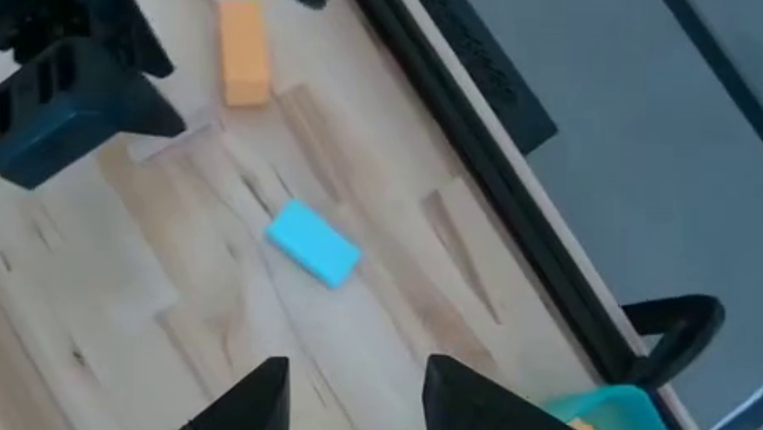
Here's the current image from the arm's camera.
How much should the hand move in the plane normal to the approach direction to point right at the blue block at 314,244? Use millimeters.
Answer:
Move the gripper 6 mm left and 44 mm down.
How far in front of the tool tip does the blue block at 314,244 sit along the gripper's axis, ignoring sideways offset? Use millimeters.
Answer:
It's 254 mm.
